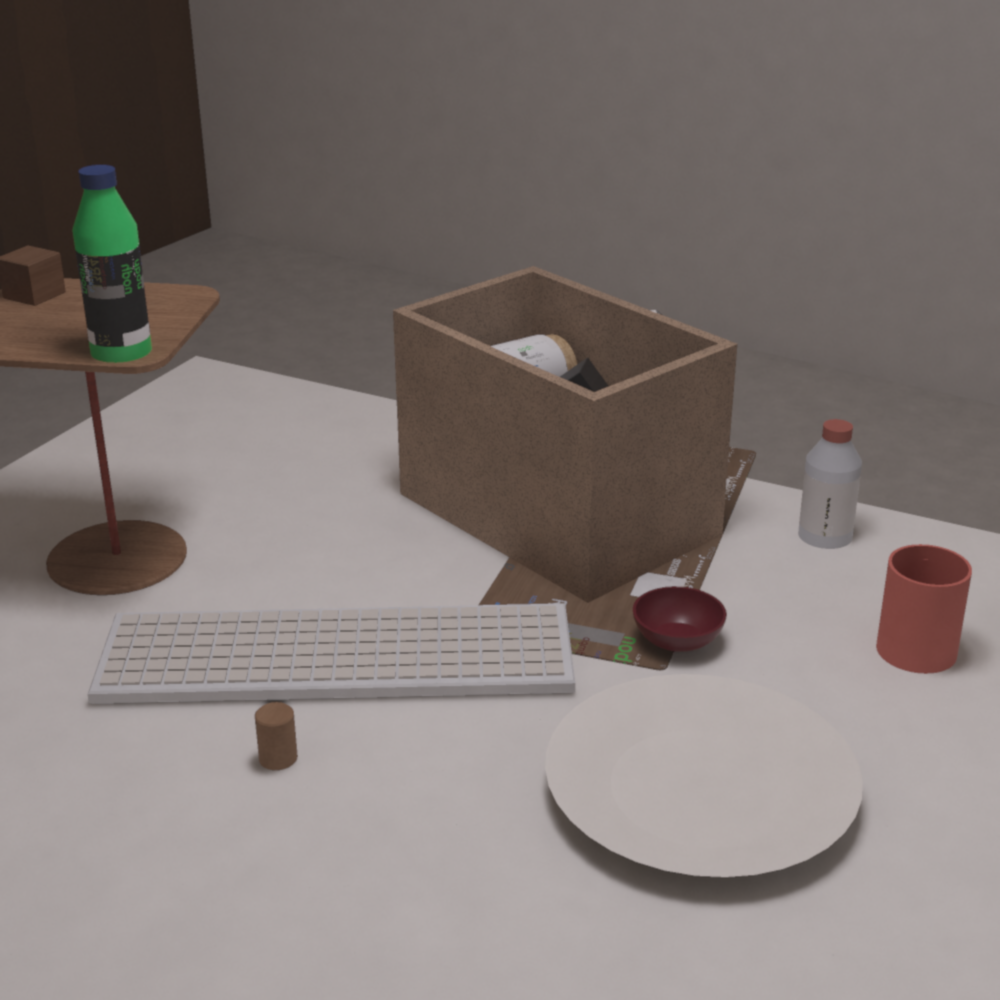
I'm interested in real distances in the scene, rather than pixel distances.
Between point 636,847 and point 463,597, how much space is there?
40.6 centimetres

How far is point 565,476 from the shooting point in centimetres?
143.3

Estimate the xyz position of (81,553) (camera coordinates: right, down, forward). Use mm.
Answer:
(-434, 56, 1547)

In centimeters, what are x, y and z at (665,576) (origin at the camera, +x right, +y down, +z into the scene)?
(16.8, 7.8, 151.5)

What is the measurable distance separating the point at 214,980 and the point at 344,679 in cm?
34.2

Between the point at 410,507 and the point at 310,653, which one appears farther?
the point at 410,507

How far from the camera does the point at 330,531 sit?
1601 millimetres

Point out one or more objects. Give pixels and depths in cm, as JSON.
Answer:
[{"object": "mug", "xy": [923, 609], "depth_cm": 133.8}]

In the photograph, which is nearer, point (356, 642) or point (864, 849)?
point (864, 849)

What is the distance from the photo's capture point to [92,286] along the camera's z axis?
129.7cm

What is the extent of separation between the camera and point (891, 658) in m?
1.379

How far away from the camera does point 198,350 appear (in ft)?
13.488

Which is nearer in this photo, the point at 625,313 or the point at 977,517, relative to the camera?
the point at 625,313

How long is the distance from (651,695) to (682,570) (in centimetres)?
24.1

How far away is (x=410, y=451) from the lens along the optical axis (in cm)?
162.5

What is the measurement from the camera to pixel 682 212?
4045 mm

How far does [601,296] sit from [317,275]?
10.301 ft

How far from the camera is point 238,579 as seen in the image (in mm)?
1517
